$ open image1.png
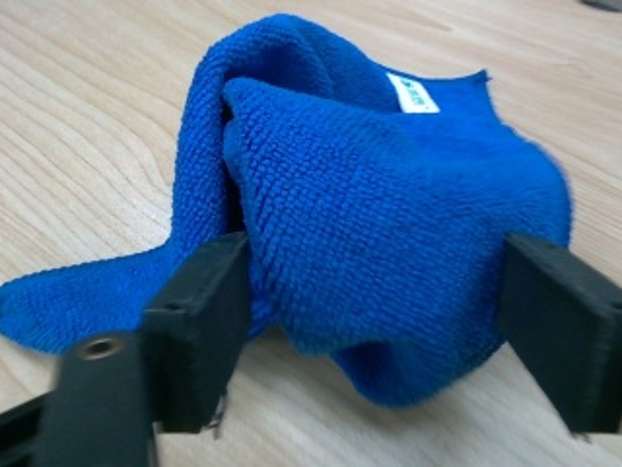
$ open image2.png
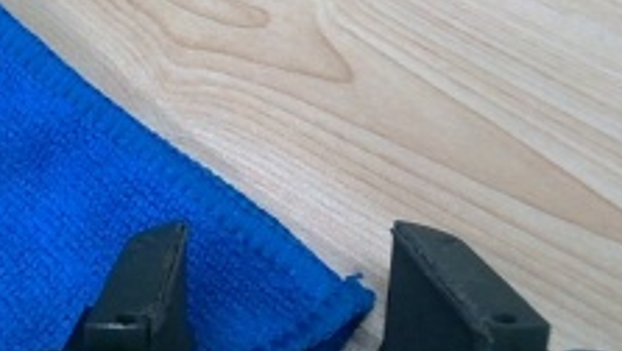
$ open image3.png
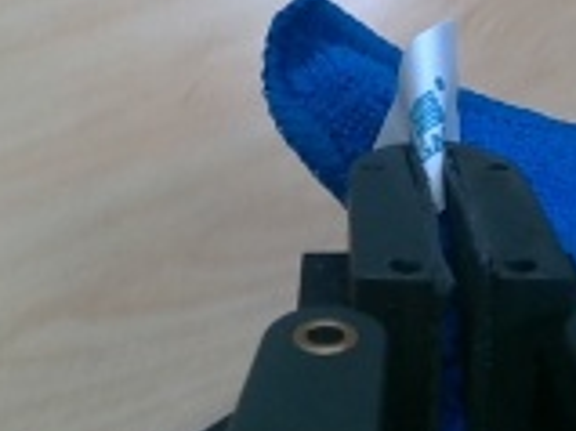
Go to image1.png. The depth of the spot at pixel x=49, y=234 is 0.179 m.
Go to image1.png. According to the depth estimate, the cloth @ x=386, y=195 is 0.089 m from the camera.
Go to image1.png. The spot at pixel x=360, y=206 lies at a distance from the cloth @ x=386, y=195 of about 0.006 m.
